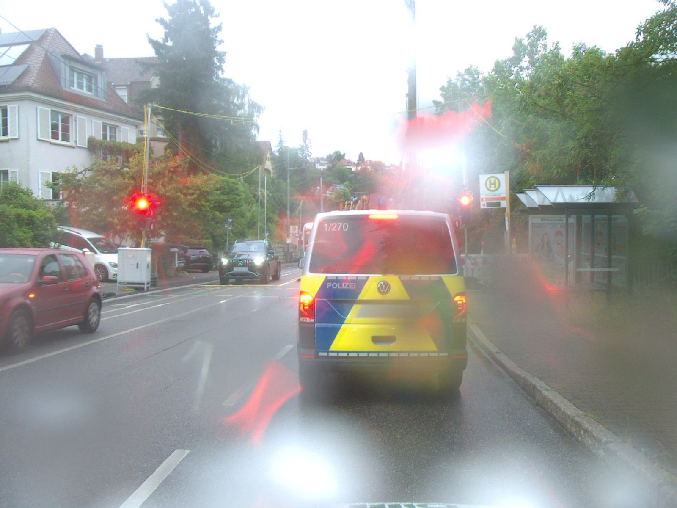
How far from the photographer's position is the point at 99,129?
3884 cm

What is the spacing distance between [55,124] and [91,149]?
2.73 m

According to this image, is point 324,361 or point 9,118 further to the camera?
point 9,118

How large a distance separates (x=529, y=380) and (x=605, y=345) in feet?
11.0

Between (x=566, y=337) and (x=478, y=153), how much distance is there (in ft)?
77.4

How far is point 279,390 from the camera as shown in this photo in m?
6.90

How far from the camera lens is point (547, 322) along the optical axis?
13.2 m

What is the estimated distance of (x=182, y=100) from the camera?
1703 inches

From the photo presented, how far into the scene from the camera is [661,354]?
30.4ft

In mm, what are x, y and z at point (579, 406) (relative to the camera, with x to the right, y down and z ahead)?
(2178, 1316, 6107)

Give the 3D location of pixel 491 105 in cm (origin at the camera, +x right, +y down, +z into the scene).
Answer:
(802, -744, 3559)

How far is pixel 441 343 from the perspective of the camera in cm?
695

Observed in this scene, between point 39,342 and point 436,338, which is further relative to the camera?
point 39,342

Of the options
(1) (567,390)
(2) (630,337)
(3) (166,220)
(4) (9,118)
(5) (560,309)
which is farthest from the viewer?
(4) (9,118)

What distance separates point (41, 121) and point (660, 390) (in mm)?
34183

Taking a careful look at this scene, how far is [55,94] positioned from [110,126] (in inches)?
193

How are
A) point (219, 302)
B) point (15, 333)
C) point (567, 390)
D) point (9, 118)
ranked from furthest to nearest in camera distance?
point (9, 118), point (219, 302), point (15, 333), point (567, 390)

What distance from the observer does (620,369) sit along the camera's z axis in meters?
8.14

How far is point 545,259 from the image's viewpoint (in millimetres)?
18862

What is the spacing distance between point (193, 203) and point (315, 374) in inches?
1000

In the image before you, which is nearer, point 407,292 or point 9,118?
point 407,292

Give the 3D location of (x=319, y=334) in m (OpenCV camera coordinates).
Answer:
(-0.19, 0.78, 6.99)

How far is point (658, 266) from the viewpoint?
20209 mm
